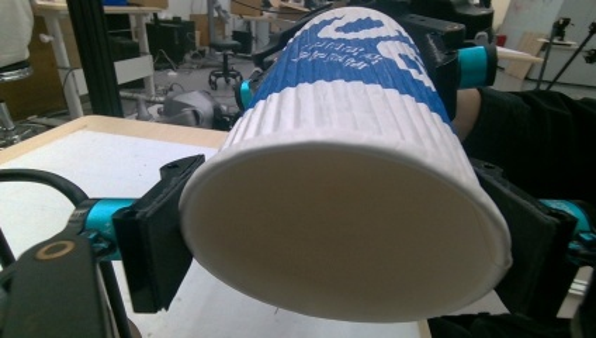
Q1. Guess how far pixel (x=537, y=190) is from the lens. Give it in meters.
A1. 0.285 meters

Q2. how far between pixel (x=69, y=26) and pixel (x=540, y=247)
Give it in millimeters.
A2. 2290 millimeters

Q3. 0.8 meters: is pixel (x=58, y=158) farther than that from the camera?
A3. no

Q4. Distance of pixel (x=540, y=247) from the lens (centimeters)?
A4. 6.2 centimeters

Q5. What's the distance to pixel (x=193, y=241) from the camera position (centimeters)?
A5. 7.7 centimeters

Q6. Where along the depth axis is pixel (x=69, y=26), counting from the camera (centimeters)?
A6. 171.8 centimeters

